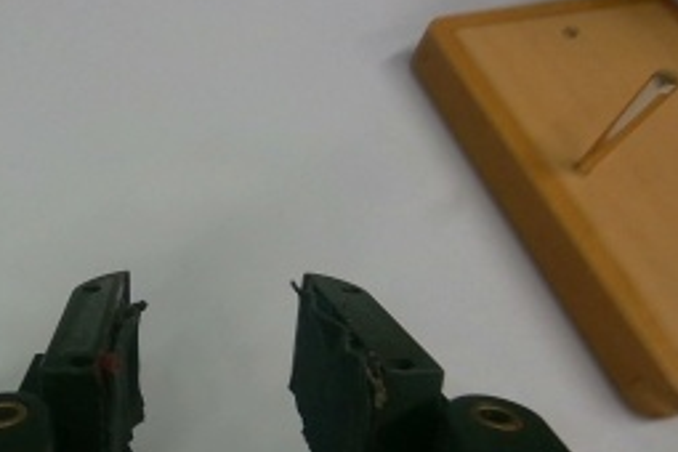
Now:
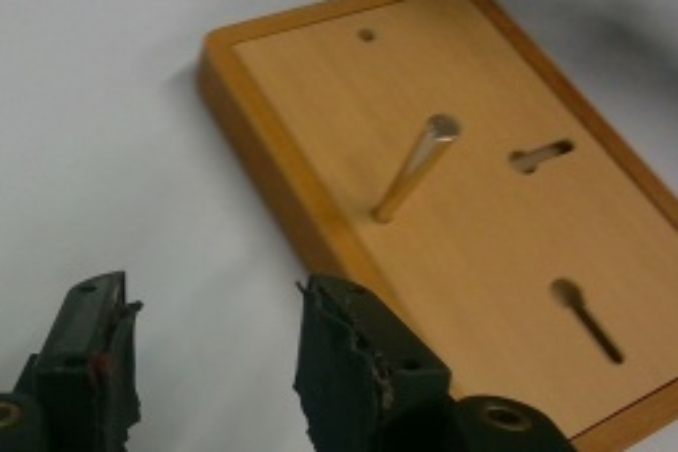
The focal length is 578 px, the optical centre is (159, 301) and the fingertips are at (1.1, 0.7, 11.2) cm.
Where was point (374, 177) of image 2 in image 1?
[576, 139]
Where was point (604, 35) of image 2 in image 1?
out of view
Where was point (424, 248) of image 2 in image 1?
[620, 199]
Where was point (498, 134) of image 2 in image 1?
out of view
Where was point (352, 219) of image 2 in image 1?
[556, 168]
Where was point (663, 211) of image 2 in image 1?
out of view
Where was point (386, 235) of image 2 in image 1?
[587, 184]
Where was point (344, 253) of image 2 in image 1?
[549, 194]
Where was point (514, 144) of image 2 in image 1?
out of view
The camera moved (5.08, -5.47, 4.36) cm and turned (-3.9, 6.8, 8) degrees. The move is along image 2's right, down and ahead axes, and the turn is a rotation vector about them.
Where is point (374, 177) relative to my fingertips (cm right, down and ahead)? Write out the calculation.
In image 1: (576, 139)
Lens distortion: small
With the camera's turn undone = (576, 139) rotated by (3.9, -6.8, -8) degrees = (461, 59)
Disparity in y = 59 − 177 = -118 px
Pixels from centre = 59 − 301 = -242 px
Depth = (focal length × move down − pixels from centre × move ahead) ÷ disparity = (578 × (-5.47) − (-242) × 4.36) ÷ (-118) = (-3161.66 − (-1055.12)) ÷ (-118) = -2106.54 ÷ (-118) = 17.9 cm
Right of the camera = (x − centre x) × depth ÷ focal length = (374 − 159) × 17.9 ÷ 578 = 6.7 cm
Down from the camera = (y − centre y) × depth ÷ focal length = (177 − 301) × 17.9 ÷ 578 = -3.8 cm
Offset = (right, down, depth) − fingertips = (6.7, -3.8, 17.9) − (1.1, 0.7, 11.2) = (5.6, -4.5, 6.7) cm
Would closing now pinch that exact spot? no
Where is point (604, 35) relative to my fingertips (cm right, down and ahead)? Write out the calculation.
In image 1: out of view, so can't triangulate
Depth by eye ≈ 25.2 cm
Right of the camera ≈ 19.7 cm
Down from the camera ≈ -11.8 cm
Offset = (right, down, depth) − fingertips = (19.7, -11.8, 25.2) − (1.1, 0.7, 11.2) = (18.6, -12.5, 14.0) cm
Would closing now pinch that exact spot? no
